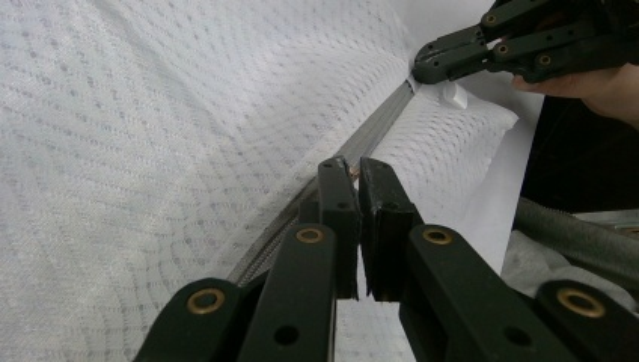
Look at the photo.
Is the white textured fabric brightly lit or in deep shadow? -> Brightly lit
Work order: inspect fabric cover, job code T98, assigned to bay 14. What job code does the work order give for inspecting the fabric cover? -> T98
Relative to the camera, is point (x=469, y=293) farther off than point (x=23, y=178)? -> no
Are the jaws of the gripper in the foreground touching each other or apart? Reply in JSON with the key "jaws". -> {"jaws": "apart"}
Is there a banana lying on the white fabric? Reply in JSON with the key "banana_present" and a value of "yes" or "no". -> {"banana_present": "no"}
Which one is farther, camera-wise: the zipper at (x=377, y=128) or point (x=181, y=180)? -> zipper at (x=377, y=128)
